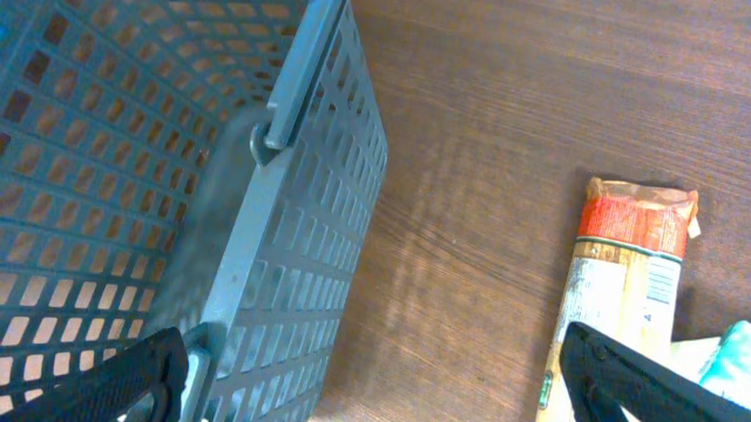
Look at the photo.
Looking at the image, is the barcode situated on the gripper's left or right?
A: right B: left
Answer:
A
How far does the hand have to reach forward to get level with the grey perforated basket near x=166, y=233?
A: 609 millimetres B: 320 millimetres
Answer:
B
If the gripper were to line up with the grey perforated basket, would it shift left or right?
A: right B: left
Answer:
B
how far till the fingertips are even with the barcode
A: 296 millimetres B: 201 millimetres
Answer:
B
